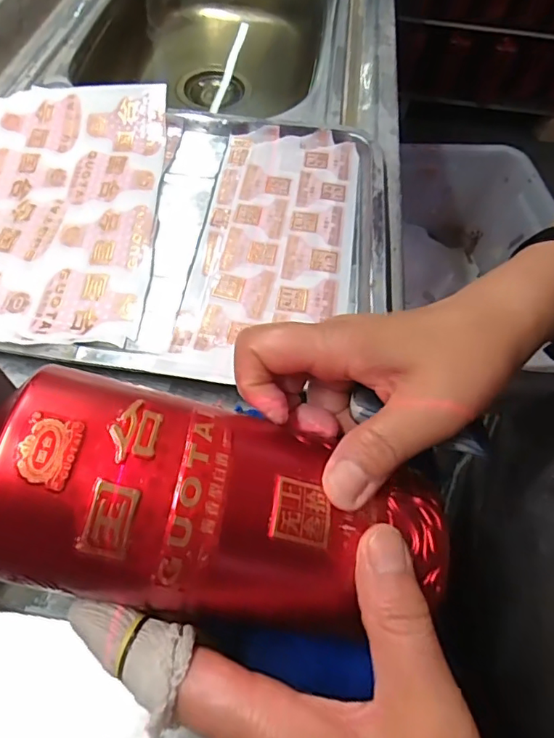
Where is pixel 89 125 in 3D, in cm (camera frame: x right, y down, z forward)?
(-18.5, -23.9, 46.2)

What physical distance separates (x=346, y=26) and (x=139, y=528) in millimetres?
636

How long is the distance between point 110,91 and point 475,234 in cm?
113.3

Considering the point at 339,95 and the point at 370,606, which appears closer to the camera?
the point at 370,606

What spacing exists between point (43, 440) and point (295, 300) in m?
0.236

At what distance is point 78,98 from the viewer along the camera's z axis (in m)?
0.464

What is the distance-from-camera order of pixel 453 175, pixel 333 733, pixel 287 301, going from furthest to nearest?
pixel 453 175 → pixel 287 301 → pixel 333 733

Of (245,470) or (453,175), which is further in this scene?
(453,175)

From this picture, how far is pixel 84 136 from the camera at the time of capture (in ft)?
1.511

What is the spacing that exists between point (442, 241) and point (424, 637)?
1326mm

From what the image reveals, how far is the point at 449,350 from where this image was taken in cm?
22.3

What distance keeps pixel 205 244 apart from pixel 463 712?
328 mm

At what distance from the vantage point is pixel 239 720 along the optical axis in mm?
192

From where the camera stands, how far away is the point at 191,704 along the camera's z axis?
195 mm

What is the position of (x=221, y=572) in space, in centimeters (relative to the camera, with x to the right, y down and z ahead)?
(-2.2, 7.4, 21.0)

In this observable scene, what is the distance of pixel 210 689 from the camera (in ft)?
0.639

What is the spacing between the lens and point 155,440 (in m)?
0.200

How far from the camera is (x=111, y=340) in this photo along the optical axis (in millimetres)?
357

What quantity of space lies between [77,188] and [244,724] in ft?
1.317

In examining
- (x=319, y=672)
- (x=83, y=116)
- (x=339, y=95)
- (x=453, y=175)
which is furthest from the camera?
(x=453, y=175)

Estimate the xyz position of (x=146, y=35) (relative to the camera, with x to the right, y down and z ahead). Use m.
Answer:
(-0.219, -0.561, 0.769)

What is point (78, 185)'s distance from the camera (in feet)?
1.416

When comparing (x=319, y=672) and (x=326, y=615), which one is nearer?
(x=326, y=615)
